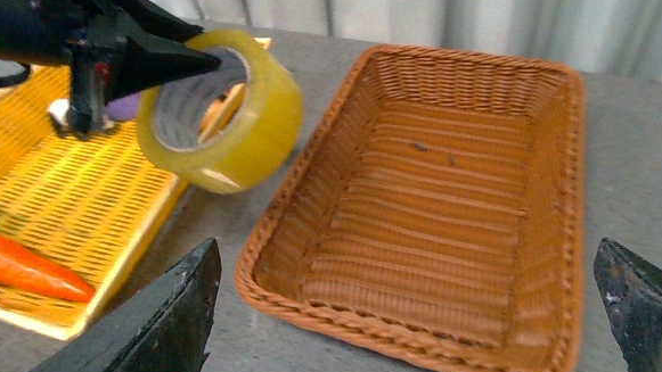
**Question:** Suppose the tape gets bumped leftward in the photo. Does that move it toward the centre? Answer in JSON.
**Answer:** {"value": "no"}

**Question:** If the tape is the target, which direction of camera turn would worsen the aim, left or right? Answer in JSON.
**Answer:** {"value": "right"}

